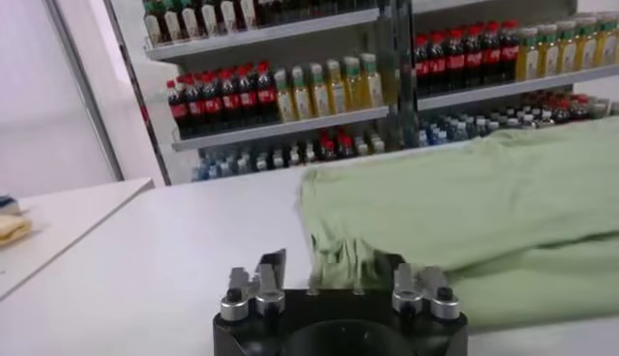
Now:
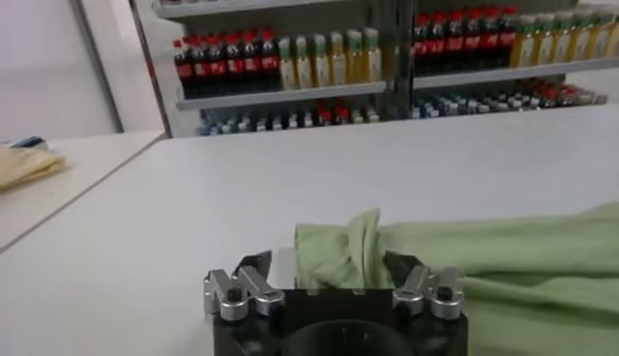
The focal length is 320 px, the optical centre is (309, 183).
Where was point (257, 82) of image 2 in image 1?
[254, 117]
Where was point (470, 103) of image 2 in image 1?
[478, 121]
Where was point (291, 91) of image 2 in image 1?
[290, 123]
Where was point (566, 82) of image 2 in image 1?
[575, 92]
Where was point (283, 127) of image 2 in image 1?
[285, 160]
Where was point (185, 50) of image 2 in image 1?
[179, 90]
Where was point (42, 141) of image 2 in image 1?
[12, 201]
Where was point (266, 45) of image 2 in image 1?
[262, 79]
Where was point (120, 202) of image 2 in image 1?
[83, 280]
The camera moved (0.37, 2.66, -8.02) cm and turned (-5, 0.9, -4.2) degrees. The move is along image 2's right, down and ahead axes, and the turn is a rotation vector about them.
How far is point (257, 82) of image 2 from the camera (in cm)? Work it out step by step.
Same point in image 1: (254, 117)
Lens distortion: small
Corrected for the turn = (254, 117) rotated by (5, -0.9, 4.2) degrees = (254, 83)
Shift in x = 254 - 257 = -3 px, too small to triangulate
Estimated depth: about 135.8 cm
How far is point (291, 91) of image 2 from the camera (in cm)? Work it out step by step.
Same point in image 1: (290, 123)
Lens distortion: small
Corrected for the turn = (290, 123) rotated by (5, -0.9, 4.2) degrees = (290, 92)
Shift in x = 290 - 291 = -1 px, too small to triangulate
Estimated depth: about 132.6 cm
